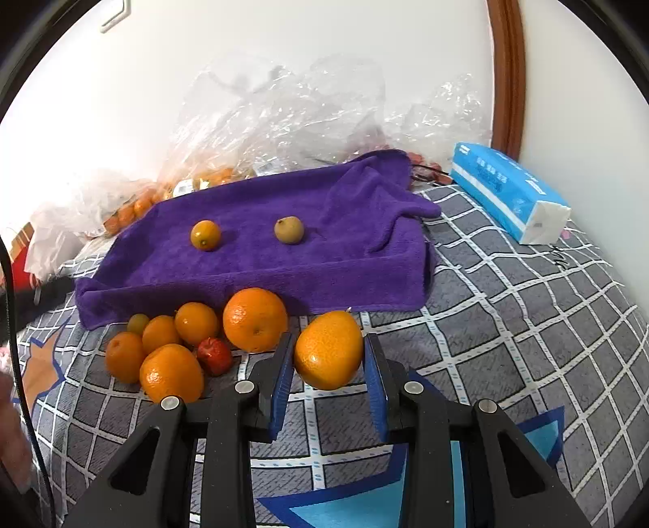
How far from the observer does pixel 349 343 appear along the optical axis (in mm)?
105

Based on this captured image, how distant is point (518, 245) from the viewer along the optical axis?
0.648ft

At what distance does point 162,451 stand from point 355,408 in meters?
0.102

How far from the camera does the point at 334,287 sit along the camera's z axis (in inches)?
6.38

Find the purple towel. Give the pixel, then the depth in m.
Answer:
(260,260), 0.223 m

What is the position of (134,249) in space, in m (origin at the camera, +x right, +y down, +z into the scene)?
(-0.248, -0.035, 0.249)

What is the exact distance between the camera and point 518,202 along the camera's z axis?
0.615ft

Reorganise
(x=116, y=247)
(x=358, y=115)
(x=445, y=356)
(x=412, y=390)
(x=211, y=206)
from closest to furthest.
(x=412, y=390), (x=445, y=356), (x=116, y=247), (x=358, y=115), (x=211, y=206)

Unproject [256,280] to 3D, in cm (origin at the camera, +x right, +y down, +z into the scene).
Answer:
(-4.7, 0.2, 15.9)

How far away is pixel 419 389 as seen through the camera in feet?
0.248

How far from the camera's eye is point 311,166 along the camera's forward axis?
34.5 cm

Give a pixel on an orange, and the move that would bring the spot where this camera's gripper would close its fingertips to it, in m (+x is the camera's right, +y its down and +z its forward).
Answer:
(327, 349), offset (-0.001, -0.006, -0.028)

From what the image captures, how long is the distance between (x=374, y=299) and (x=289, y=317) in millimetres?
61

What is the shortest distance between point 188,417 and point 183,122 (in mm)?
450

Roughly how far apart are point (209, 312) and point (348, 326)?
0.339 ft

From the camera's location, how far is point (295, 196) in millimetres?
314

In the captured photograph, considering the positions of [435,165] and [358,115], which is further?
[435,165]

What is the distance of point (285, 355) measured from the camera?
0.323ft

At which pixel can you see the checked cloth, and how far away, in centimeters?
(527, 317), 13.9 centimeters

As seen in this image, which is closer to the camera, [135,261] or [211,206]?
[135,261]
